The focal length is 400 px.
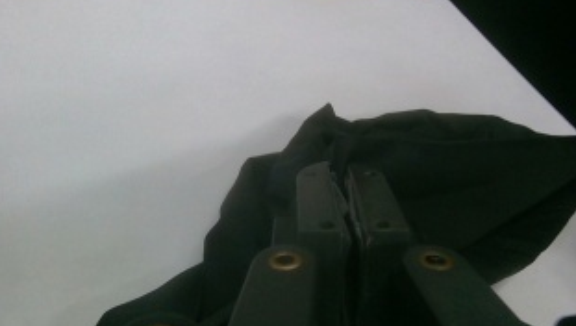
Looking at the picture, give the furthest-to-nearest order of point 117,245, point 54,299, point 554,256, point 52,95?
point 554,256 > point 52,95 > point 117,245 > point 54,299

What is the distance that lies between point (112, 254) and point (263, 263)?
14.4 centimetres

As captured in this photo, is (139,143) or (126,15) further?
(126,15)

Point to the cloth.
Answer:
(452, 173)

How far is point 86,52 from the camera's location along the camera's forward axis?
0.834ft

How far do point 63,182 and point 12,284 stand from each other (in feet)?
0.174

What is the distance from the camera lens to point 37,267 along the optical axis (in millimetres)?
175

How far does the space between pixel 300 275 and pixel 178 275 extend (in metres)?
0.129

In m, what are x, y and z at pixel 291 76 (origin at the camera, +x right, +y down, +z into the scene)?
(0.003, -0.069, 0.324)

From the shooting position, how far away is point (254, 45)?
32.8cm

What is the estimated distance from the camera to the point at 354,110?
332 mm

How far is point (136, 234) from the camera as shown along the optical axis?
0.200m

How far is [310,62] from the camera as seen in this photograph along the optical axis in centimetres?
34.6

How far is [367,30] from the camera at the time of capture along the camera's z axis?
1.386ft

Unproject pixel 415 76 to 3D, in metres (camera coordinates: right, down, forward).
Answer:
(0.130, -0.087, 0.407)

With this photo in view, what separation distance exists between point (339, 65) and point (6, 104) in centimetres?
25.0

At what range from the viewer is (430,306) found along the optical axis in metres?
0.059

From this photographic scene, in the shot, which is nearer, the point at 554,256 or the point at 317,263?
the point at 317,263
